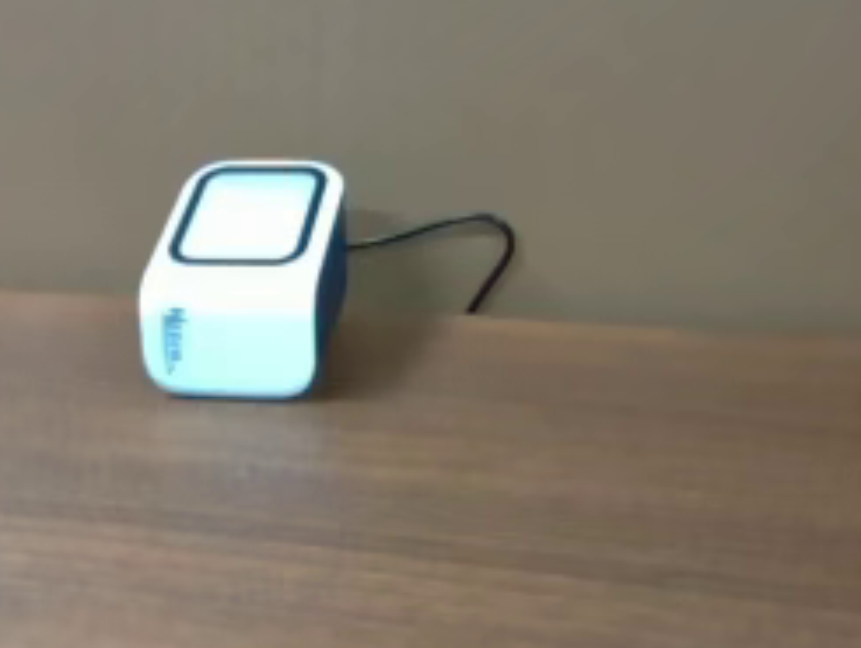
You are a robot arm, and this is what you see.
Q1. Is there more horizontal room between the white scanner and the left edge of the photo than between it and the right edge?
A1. no

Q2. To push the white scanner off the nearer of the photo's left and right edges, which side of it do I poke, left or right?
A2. right

